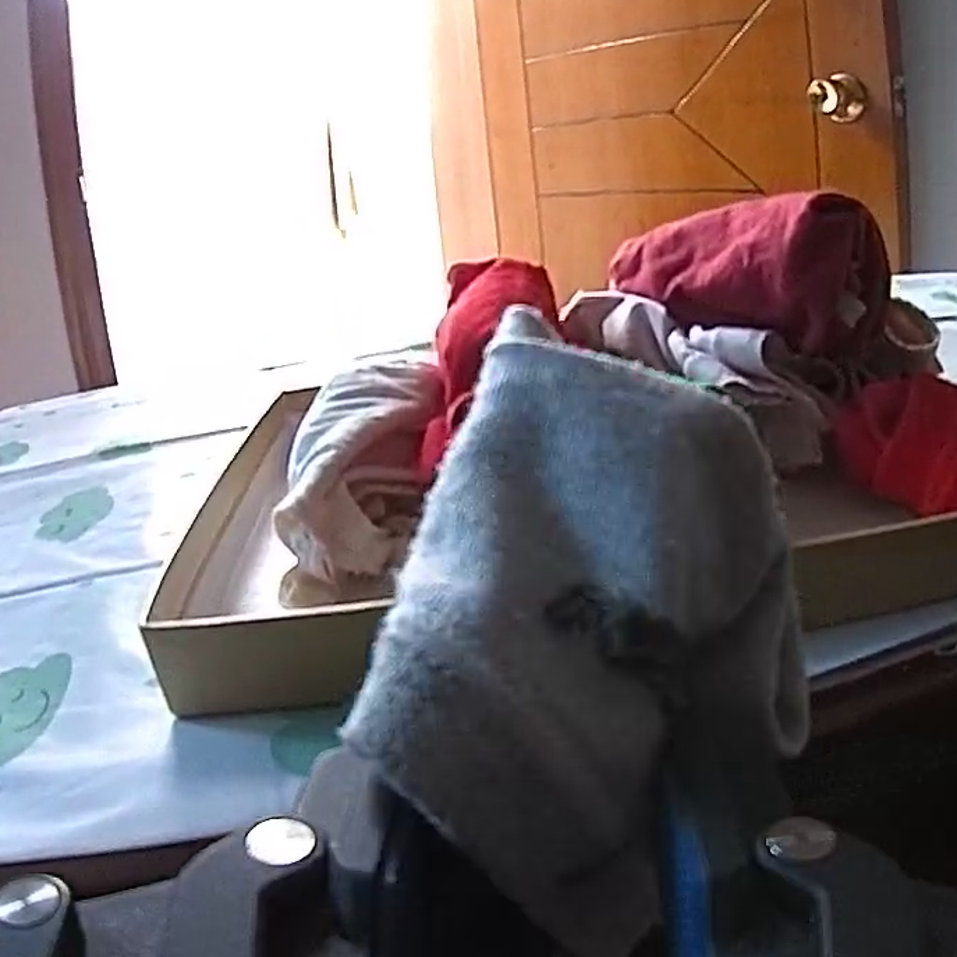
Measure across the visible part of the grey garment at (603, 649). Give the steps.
True size ~ 6.1 cm
Edge pixels: (505, 894), (706, 396)
Apparent size = sqrt((706 - 505)**2 + (894 - 396)**2) = 537 px
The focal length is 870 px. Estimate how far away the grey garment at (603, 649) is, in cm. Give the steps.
Distance from the camera = focal length * true size / apparent size = 870 * 6.1 / 537 = 9.9 cm
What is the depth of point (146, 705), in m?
0.224
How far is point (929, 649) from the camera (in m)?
0.223
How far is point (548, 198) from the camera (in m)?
1.368
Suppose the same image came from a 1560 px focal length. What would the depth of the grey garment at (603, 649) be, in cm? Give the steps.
Distance from the camera = focal length * true size / apparent size = 1560 * 6.1 / 537 = 17.7 cm
